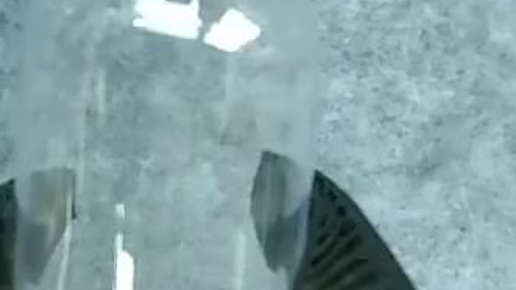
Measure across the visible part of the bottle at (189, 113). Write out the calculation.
True size ≈ 5.9 cm
Endpoints: (19, 112), (314, 114)
Size in the image = √((314 − 19)² + (114 − 112)²) = 295 px
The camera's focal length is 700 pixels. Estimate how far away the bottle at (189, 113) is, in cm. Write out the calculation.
Depth = focal length × true size ÷ size in the image = 700 × 5.9 ÷ 295 = 14.0 cm
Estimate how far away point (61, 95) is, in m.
0.13
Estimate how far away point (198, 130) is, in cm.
13.1
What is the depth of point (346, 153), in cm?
14.6
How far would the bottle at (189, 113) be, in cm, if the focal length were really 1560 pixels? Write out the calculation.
Depth = focal length × true size ÷ size in the image = 1560 × 5.9 ÷ 295 = 31.2 cm
